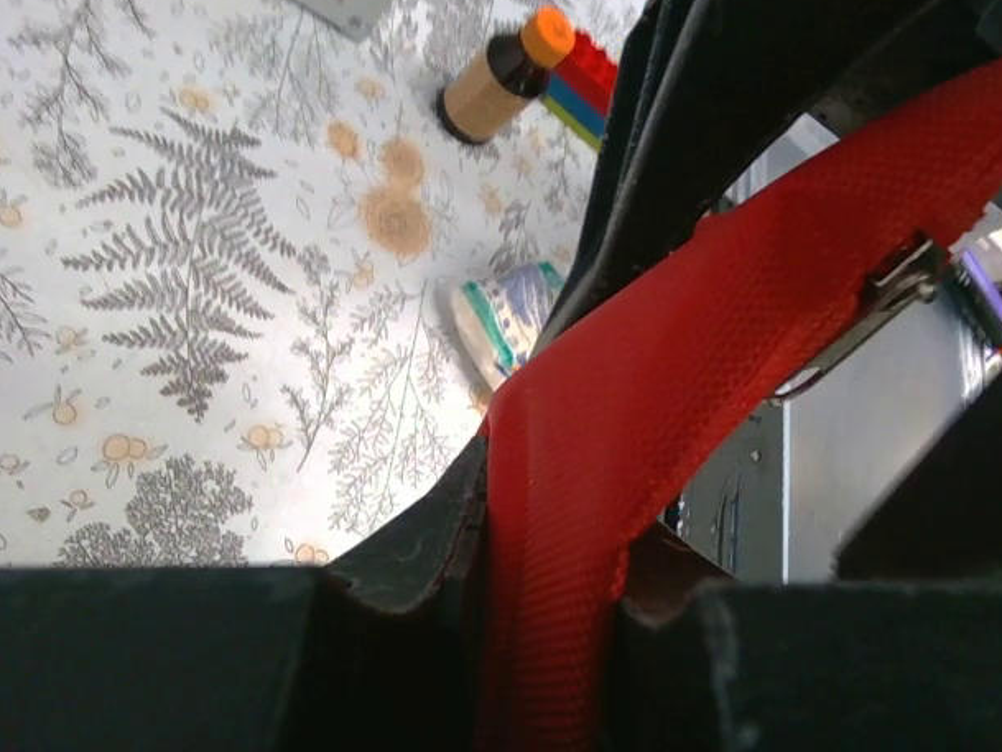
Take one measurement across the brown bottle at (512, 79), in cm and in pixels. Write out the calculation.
Real size ≈ 3.9 cm
Edge pixels: (484, 51), (532, 99)
Size in pixels = √((532 − 484)² + (99 − 51)²) = 68 px
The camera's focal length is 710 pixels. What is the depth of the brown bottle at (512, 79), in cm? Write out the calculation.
Distance from the camera = focal length × real size / size in pixels = 710 × 3.9 / 68 = 40.7 cm
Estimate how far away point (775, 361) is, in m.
0.075
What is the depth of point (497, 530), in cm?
9.4
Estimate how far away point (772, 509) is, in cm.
57.2
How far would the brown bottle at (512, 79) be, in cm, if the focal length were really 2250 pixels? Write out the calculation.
Distance from the camera = focal length × real size / size in pixels = 2250 × 3.9 / 68 = 129.0 cm
